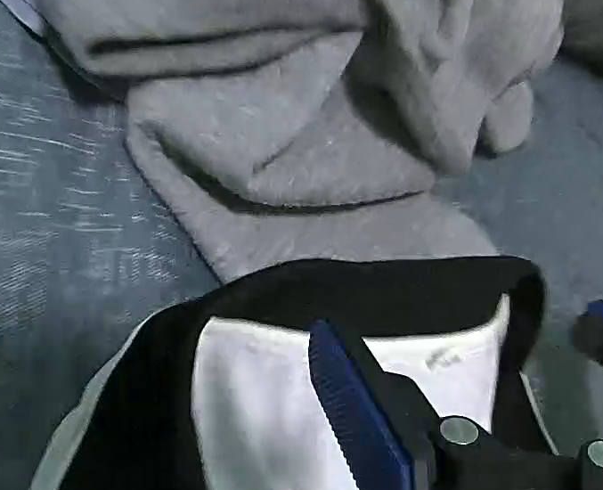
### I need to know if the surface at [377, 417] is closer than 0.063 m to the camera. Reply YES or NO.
NO

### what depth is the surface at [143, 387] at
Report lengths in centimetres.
Depth: 14.7 cm.

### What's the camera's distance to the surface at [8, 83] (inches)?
7.7 in.

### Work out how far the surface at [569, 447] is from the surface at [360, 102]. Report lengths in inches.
I get 10.8 in.

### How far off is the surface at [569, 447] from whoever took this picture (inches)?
Somewhere near 13.0 in.

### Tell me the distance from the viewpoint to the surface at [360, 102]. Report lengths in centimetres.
25.8 cm.

